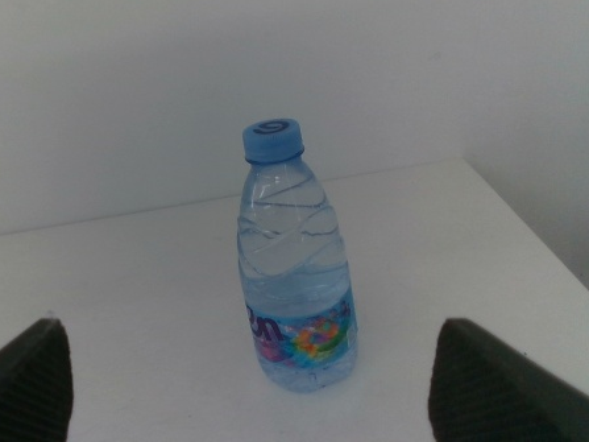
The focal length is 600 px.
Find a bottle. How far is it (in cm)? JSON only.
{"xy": [291, 256], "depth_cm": 33.2}
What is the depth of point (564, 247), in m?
0.679
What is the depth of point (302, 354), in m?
0.353
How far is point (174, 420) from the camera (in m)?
0.370
